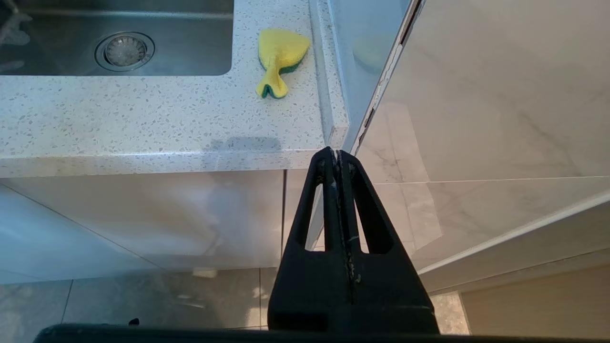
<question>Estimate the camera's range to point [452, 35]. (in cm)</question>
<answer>Maybe 17.1 centimeters.</answer>
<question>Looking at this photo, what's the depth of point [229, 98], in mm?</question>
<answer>331 millimeters from the camera.</answer>
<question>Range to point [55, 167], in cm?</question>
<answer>Its depth is about 29.2 centimeters.</answer>
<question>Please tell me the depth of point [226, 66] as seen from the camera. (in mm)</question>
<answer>Looks like 373 millimeters.</answer>
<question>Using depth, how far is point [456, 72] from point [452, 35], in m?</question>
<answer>Approximately 0.030 meters.</answer>
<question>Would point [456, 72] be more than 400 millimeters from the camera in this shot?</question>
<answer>No.</answer>
